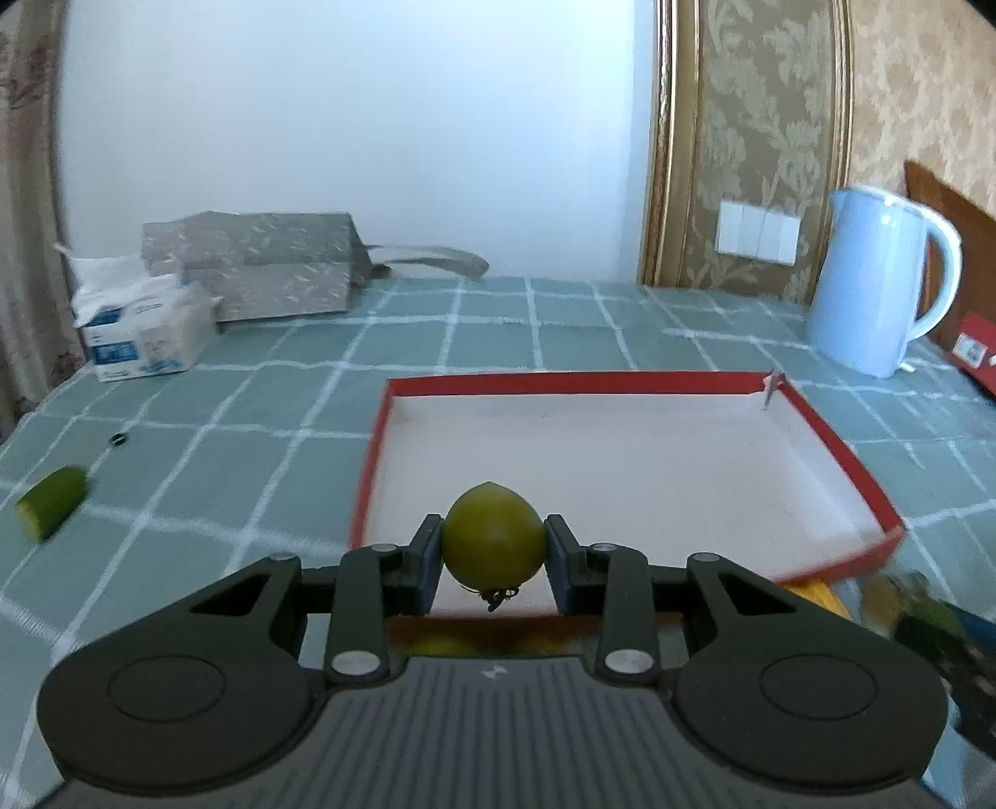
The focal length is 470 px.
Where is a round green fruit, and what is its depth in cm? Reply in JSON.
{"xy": [492, 532], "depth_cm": 13.0}
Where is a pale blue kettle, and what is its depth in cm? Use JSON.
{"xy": [863, 315], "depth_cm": 43.1}
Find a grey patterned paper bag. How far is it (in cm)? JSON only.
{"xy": [267, 265], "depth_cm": 48.0}
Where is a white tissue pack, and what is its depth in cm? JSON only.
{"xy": [143, 324], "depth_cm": 36.0}
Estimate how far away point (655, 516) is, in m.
0.258
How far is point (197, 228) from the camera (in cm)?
44.6
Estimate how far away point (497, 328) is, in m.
0.487
